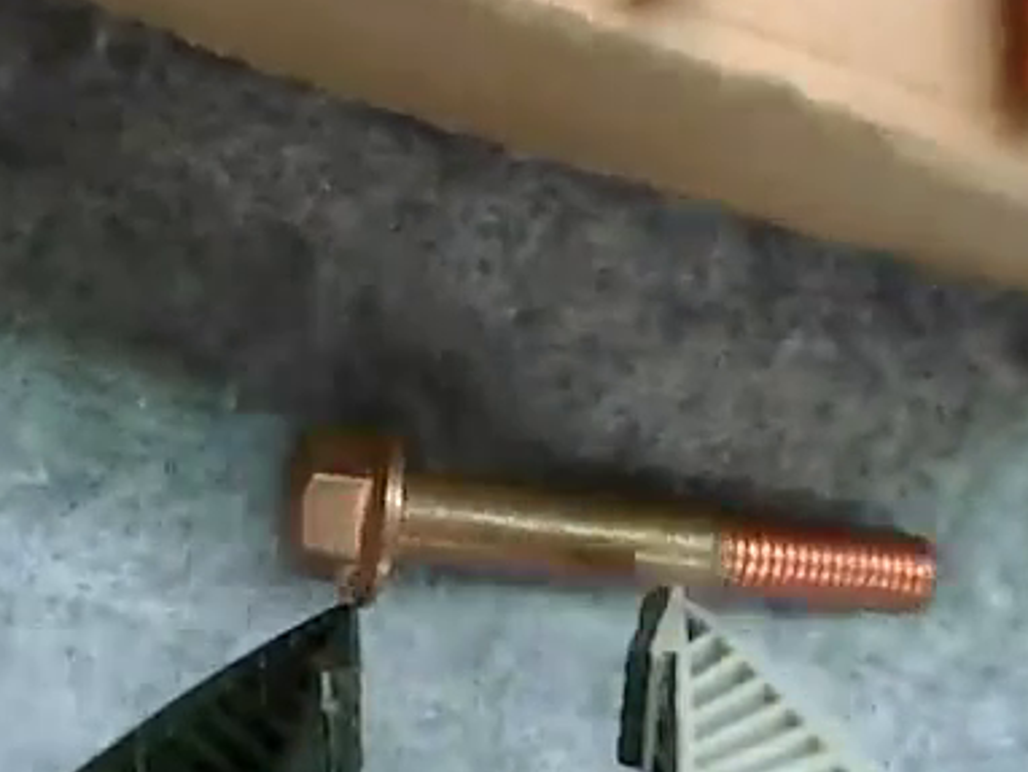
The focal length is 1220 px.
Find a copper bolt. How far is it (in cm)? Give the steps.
Location: (596, 533)
Edges: (290, 508), (936, 567)
Size in pixels = √((936 - 290)² + (567 - 508)²) = 649 px
Physical size ≈ 7.0 cm
Distance from the camera = focal length · physical size / size in pixels = 1220 · 7.0 / 649 = 13.2 cm
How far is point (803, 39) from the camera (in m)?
0.122
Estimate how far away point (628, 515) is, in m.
0.128
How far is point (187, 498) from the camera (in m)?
0.122
